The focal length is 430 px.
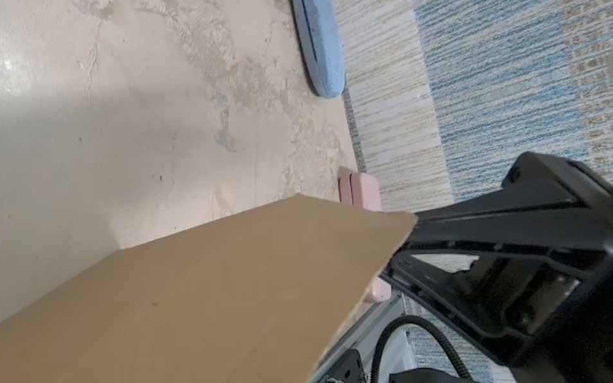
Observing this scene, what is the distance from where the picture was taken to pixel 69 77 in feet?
0.905

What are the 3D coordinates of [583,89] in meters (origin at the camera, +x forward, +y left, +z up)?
(0.653, -0.307, 0.105)

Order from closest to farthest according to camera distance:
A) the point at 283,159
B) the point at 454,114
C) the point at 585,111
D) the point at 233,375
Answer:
the point at 233,375 < the point at 283,159 < the point at 585,111 < the point at 454,114

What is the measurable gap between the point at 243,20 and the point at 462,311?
0.389 metres

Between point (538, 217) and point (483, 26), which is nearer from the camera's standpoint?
point (538, 217)

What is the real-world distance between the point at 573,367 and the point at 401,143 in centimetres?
55.8

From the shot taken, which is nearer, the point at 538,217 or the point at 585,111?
the point at 538,217

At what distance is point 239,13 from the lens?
1.615 feet

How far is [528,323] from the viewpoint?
208mm

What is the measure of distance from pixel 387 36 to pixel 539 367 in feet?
1.964

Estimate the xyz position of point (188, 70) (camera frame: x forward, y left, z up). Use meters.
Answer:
(0.394, 0.110, 0.104)

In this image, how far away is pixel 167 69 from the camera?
14.48 inches

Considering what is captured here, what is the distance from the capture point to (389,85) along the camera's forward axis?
742 mm

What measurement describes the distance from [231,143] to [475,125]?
15.60 inches

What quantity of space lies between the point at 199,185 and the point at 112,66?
11.9cm

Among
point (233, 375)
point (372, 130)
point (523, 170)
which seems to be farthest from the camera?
point (372, 130)

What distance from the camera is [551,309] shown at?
7.94 inches

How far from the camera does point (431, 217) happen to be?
20.4cm

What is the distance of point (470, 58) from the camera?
27.38 inches

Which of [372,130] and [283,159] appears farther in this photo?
[372,130]

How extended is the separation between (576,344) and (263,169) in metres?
0.320

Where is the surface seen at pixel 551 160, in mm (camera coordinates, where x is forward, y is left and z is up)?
(241, -103, 10)

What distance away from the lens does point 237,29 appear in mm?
483
